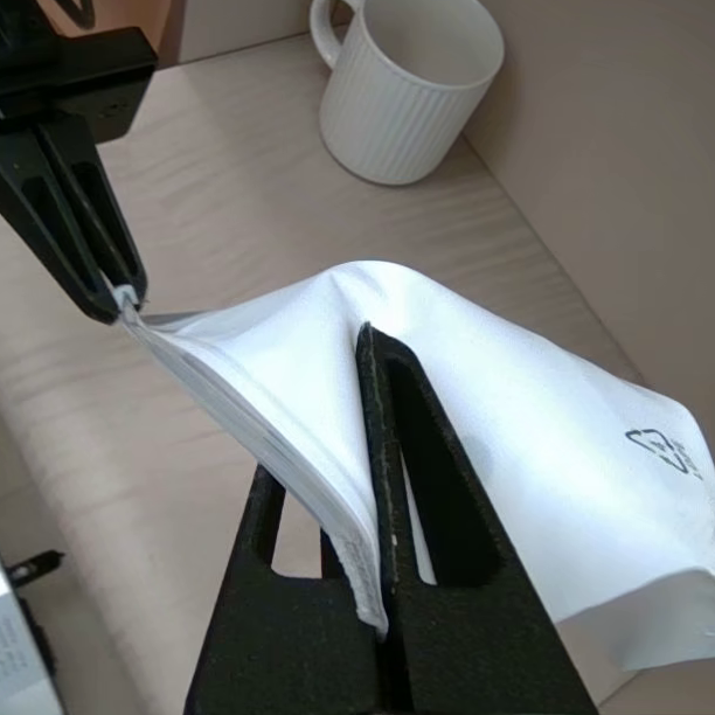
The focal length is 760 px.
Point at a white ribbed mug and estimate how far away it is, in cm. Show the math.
Pixel: (405, 80)
Edge pixels: (326, 86), (500, 69)
Size in pixels = √((500 - 326)² + (86 - 69)²) = 175 px
True size ≈ 10.7 cm
Depth = focal length × true size / size in pixels = 760 × 10.7 / 175 = 46.5 cm
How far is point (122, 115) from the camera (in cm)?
31.1
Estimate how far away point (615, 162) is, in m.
0.451
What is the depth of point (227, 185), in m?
0.488
